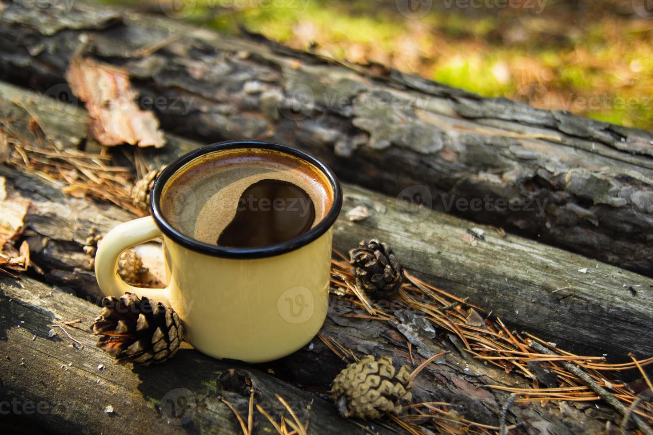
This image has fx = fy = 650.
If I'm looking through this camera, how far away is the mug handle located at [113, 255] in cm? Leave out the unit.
28.9

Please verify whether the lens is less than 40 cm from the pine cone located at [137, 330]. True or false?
True

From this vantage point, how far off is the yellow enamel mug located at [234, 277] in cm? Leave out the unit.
26.7

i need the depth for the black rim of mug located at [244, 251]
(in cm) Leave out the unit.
25.7

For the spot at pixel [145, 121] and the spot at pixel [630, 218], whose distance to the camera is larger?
spot at pixel [145, 121]

